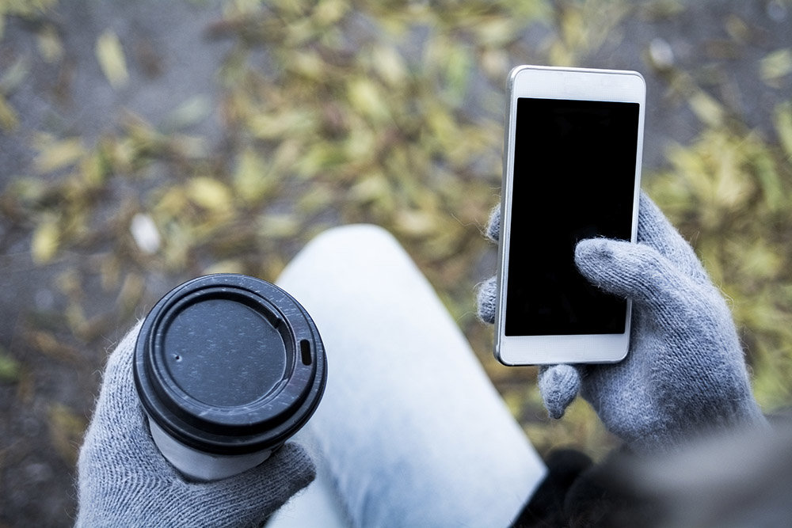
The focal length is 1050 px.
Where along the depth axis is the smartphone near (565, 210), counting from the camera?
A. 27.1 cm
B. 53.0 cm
B. 53.0 cm
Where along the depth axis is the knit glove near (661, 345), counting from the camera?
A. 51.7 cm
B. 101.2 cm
A. 51.7 cm
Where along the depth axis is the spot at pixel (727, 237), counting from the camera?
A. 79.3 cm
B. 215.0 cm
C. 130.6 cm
A. 79.3 cm
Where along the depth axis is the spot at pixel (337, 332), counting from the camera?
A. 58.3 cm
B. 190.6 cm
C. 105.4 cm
A. 58.3 cm
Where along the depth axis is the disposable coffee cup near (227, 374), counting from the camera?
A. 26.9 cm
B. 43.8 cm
B. 43.8 cm
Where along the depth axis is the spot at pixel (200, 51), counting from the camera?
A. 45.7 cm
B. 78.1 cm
B. 78.1 cm
